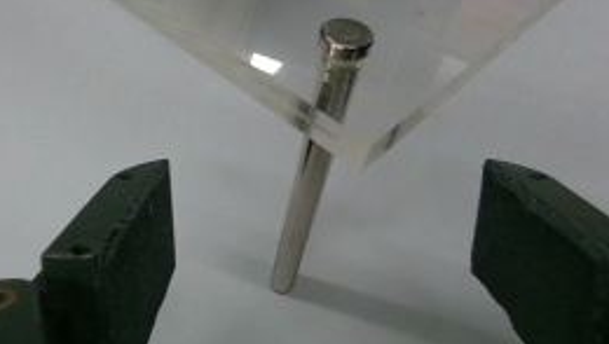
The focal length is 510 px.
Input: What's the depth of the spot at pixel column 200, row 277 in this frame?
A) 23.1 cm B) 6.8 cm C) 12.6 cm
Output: C
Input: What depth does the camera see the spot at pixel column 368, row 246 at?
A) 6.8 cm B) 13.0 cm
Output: B
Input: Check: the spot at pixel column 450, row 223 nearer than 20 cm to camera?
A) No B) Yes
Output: B
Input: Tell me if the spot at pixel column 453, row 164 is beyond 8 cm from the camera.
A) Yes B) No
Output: A
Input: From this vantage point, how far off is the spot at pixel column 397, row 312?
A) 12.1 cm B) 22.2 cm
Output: A
